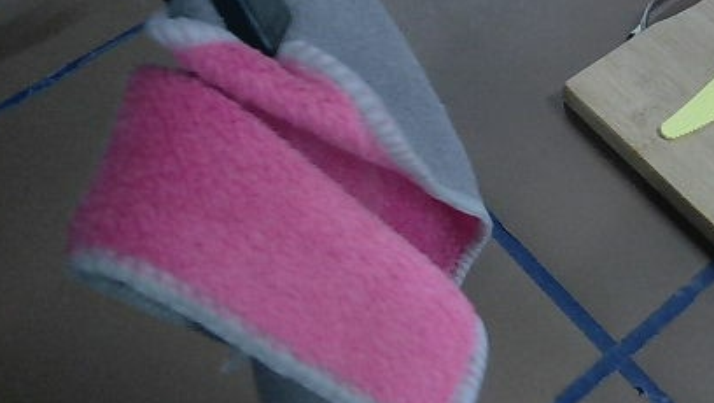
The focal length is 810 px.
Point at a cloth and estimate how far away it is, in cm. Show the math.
Position in the image: (284, 204)
Endpoints: (151, 67), (485, 355)
Size in the image = √((485 - 151)² + (355 - 67)²) = 441 px
Physical size ≈ 10.9 cm
Distance = focal length · physical size / size in the image = 810 · 10.9 / 441 = 20.0 cm
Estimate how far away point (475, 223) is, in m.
0.253
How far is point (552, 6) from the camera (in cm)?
57.2
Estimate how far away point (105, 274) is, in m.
0.177
